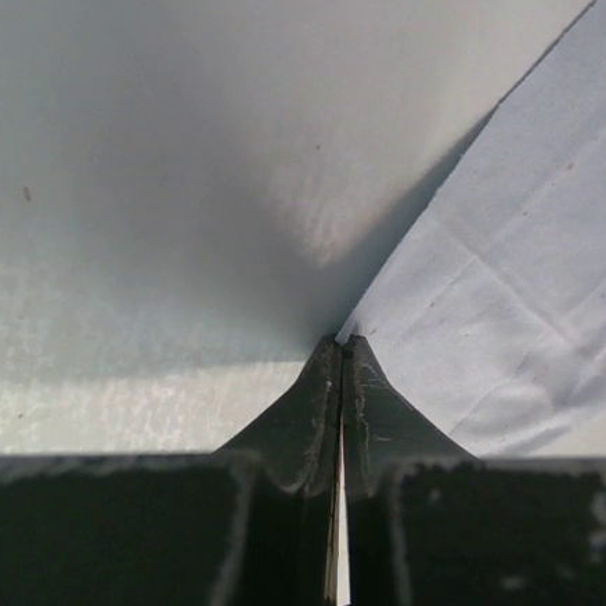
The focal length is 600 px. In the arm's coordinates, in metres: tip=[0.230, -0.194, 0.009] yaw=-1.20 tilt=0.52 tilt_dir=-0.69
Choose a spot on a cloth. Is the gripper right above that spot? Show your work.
Cloth: pixel (584, 213)
Spot straight below the gripper: (337, 340)
Gap right in the image ≈ 0.076 m
Gap up in the image ≈ 0.019 m
Image right, in the arm's axes = (cos(yaw), sin(yaw)) = (cos(-1.20), sin(-1.20)) = (0.362, -0.932)
Image up, in the arm's axes = (-sin(yaw), cos(yaw)) = (0.932, 0.362)
Move = gap right × image right + gap up × image up = 0.076 × (0.362, -0.932) + 0.019 × (0.932, 0.362) = (0.045, -0.064) m
Goal = tip + move = (0.230, -0.194) + (0.045, -0.064) = (0.275, -0.258) m
Length of the move = √(0.045² + (-0.064)²) = 0.078 m
Lined up (within 0.02 m)? 0.078 ≥ 0.02, so no
